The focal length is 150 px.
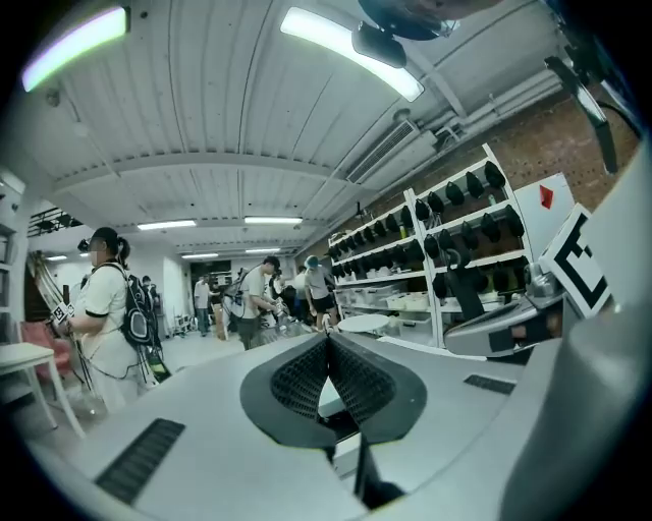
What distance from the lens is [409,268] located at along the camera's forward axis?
1.970 meters

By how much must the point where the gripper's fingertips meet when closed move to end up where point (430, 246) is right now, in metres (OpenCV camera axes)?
(1.131, -0.167, 1.356)

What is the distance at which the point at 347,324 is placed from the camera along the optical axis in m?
1.437

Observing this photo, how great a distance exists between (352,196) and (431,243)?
8.323 feet

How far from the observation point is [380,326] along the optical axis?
120.0cm

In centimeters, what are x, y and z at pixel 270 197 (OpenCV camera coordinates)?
(-115.9, -127.8, 308.4)

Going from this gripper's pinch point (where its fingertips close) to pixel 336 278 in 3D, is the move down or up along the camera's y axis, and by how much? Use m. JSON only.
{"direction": "down", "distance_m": 0.413}

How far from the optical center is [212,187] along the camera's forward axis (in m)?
2.283

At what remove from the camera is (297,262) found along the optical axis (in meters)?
5.399

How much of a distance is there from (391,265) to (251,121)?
2.568m

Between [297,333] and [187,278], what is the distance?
5949 millimetres

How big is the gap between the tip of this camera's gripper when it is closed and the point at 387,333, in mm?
2352

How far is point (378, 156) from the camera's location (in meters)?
1.925

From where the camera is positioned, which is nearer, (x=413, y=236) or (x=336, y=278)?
(x=413, y=236)

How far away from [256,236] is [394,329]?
15.683ft

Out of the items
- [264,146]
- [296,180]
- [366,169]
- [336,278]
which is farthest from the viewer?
[336,278]

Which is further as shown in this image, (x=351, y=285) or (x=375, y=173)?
(x=351, y=285)

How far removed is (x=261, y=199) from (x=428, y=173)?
320.8 cm

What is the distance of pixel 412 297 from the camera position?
174.2cm

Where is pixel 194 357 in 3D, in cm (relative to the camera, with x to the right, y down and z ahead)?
(-259.8, 200.9, 218.3)

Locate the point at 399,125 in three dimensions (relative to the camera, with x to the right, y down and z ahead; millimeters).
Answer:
(914, -1604, 1417)

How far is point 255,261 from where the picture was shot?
5291mm

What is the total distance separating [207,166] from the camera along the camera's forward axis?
5.218 ft

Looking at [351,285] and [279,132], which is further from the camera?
[351,285]

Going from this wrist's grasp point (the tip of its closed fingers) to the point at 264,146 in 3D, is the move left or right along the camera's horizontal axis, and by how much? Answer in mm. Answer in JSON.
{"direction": "left", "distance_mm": 832}

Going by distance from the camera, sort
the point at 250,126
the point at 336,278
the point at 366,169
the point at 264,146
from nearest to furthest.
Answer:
the point at 250,126
the point at 264,146
the point at 366,169
the point at 336,278

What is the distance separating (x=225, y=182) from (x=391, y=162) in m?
2.746
